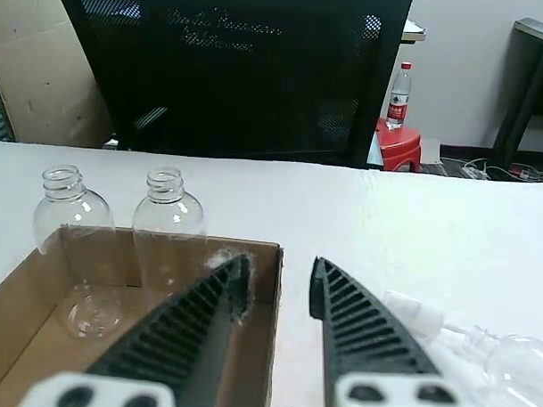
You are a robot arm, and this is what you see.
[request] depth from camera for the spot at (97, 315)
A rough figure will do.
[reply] Approximately 0.28 metres.
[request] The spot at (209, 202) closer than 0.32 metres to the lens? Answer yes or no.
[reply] No.
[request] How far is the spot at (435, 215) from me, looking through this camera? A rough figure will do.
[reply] Approximately 0.41 metres.
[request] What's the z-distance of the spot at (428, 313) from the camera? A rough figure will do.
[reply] Approximately 0.29 metres.
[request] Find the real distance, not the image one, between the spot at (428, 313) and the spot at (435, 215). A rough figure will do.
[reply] Approximately 0.15 metres.
